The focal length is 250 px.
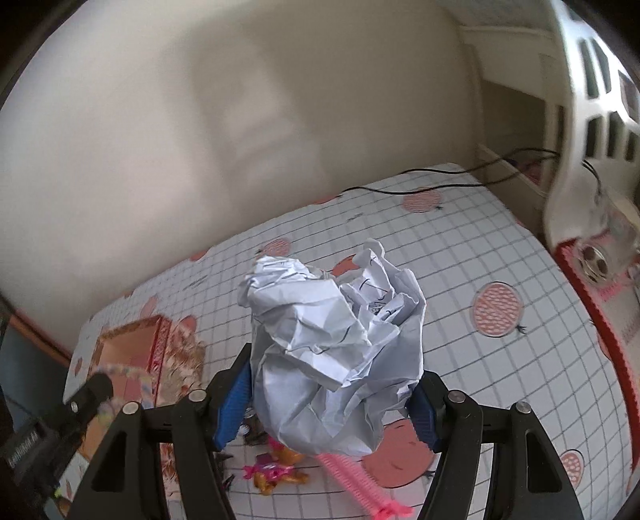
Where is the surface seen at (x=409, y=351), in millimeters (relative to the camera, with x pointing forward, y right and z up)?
(88, 34, -31)

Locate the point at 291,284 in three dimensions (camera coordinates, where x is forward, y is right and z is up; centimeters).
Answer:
(8.8, -1.1, -0.4)

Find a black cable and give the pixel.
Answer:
(443, 173)

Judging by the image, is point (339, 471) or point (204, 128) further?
point (204, 128)

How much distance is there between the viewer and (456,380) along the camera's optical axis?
0.179m

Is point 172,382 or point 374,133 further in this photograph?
point 374,133

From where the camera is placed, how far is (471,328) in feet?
0.657

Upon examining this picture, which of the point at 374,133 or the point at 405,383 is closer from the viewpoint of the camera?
the point at 405,383

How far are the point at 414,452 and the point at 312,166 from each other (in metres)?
0.482

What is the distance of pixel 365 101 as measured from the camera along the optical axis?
0.346m

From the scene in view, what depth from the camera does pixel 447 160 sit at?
0.401 meters

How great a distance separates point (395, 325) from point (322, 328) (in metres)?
0.033

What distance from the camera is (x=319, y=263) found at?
377 mm

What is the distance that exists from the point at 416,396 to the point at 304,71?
46.1cm

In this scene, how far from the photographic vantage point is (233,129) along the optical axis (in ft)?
1.224

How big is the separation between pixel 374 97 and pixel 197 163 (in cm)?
35.2

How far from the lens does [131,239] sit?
0.477 metres

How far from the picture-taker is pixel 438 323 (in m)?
0.227
